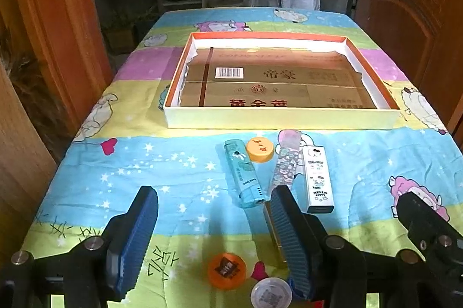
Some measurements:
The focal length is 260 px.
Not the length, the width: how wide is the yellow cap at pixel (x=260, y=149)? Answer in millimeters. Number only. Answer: 30
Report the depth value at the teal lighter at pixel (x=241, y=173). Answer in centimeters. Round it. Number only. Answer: 25
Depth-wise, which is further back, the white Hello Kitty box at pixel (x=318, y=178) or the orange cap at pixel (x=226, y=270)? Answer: white Hello Kitty box
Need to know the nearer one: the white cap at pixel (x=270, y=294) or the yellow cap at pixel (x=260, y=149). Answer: white cap
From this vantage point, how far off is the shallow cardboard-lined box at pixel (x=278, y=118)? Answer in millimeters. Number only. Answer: 296
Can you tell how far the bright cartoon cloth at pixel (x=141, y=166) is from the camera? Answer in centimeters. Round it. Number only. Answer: 28
